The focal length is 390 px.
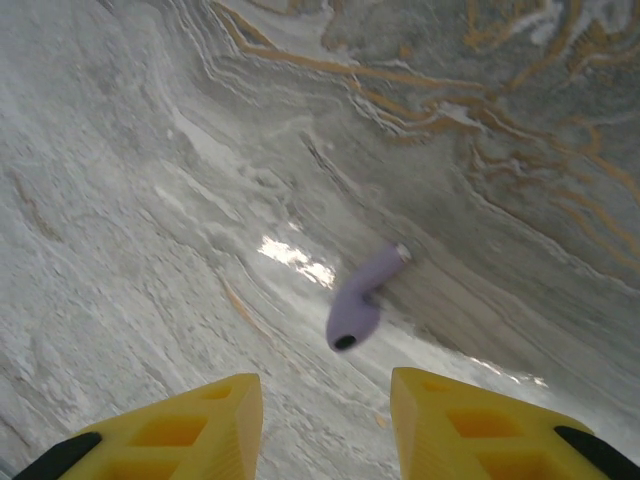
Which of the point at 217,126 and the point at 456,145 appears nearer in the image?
the point at 456,145

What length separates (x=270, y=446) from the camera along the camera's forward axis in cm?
14.2

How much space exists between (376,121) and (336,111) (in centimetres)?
1.1

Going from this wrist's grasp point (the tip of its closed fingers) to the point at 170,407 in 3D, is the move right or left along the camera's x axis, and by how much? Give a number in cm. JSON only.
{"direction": "left", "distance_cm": 3.0}

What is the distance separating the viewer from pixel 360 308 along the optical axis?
106 mm

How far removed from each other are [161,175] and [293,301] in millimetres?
59

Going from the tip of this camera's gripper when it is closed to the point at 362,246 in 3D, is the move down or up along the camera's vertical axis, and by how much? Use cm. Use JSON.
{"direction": "up", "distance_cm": 3.4}

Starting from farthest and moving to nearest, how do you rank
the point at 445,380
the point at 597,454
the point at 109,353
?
the point at 109,353 > the point at 445,380 > the point at 597,454

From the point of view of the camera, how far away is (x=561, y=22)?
0.078 m

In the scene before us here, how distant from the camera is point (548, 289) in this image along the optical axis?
0.092 meters

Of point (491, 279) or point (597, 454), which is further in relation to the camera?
point (491, 279)

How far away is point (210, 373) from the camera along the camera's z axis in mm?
143

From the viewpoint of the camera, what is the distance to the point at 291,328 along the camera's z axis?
0.123 m

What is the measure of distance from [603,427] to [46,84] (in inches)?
7.79

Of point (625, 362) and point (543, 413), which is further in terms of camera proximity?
point (625, 362)

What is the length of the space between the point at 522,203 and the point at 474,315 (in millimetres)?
31

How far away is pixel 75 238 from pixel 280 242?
9.1cm

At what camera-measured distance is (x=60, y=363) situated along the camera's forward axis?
0.587ft

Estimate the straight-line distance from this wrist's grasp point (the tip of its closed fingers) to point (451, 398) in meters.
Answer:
0.031

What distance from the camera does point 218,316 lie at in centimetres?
13.4

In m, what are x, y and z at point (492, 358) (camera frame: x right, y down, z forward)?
(0.045, 0.031, 0.102)

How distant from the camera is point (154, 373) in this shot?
15.5 cm

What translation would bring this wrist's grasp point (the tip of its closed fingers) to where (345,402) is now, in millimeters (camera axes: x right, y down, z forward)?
(6, 16, 30)

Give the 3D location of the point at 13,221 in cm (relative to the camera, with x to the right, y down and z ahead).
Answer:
(-13.0, -0.8, 16.3)

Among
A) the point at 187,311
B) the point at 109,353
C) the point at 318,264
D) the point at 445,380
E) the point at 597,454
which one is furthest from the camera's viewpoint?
the point at 109,353

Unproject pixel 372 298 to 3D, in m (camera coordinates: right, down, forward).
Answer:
(0.014, 0.017, 0.110)
